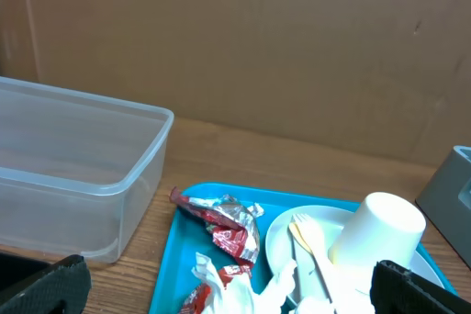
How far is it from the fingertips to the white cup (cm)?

23.0 centimeters

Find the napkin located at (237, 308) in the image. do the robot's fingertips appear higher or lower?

higher

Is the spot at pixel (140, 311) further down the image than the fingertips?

yes

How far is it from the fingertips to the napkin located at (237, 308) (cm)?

13.0 centimeters

